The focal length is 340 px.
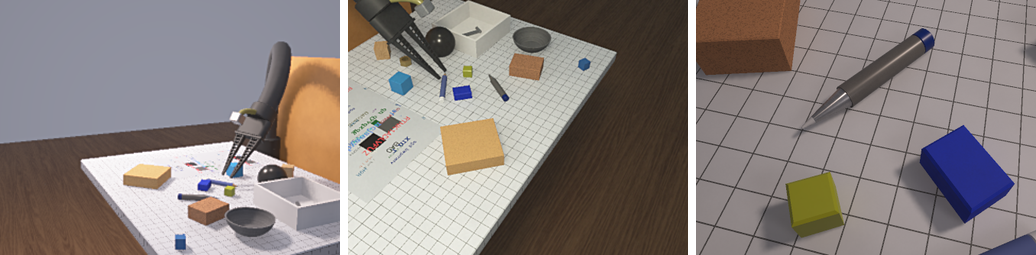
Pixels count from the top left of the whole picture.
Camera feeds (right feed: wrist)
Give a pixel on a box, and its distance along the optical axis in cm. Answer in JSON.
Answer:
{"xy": [746, 20], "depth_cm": 21.0}

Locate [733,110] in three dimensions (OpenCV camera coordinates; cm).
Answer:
(-7.9, -1.0, 21.2)

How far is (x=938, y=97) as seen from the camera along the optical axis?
0.207 metres

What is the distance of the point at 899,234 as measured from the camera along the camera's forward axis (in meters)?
0.165

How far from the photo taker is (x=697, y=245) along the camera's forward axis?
171mm

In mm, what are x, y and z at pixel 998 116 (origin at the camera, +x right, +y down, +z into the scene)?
(79, -7, 196)

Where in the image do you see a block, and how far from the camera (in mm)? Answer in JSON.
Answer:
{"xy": [965, 173], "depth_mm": 159}

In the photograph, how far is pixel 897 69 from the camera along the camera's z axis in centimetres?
20.9

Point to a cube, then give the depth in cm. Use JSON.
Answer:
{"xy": [814, 204], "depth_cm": 15.5}

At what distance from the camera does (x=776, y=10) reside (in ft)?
0.701

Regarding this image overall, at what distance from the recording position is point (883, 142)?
19.3cm

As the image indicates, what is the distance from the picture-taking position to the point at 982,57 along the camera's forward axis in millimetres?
222

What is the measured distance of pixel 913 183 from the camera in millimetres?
178

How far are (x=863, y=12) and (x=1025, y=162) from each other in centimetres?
15.6
